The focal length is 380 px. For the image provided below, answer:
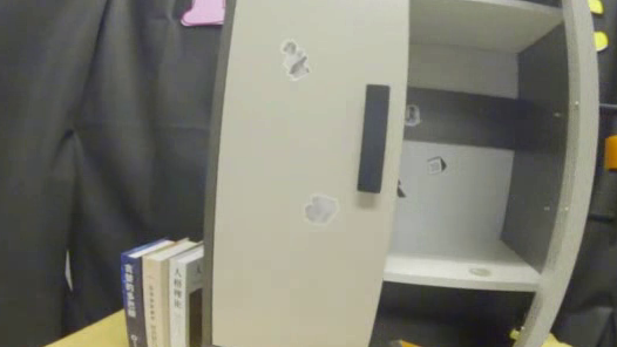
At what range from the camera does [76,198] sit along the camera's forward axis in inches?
44.99

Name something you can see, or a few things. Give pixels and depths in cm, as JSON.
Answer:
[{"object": "black vertical handle", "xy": [373, 138], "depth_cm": 46.2}]

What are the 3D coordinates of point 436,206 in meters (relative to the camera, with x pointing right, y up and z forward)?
(0.280, -0.082, 0.778)

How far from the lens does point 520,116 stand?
27.44 inches

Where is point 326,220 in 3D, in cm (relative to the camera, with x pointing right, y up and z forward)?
(2.6, -7.5, 51.5)

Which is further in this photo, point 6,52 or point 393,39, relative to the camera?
point 6,52

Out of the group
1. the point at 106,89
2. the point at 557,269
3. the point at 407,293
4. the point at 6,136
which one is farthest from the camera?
the point at 106,89

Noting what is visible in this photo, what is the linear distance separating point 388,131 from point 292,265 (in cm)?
25.4

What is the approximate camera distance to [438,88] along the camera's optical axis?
0.753 meters

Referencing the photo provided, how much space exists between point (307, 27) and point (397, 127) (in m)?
0.205

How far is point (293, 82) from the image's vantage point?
50.9 cm

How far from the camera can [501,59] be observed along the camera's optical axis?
72.1cm

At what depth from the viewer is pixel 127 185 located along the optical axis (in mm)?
1119

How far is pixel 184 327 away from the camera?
2.131ft

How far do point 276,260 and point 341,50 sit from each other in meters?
0.353

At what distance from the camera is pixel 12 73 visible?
86.3cm

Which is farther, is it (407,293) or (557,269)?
(407,293)

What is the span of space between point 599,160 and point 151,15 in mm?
1423
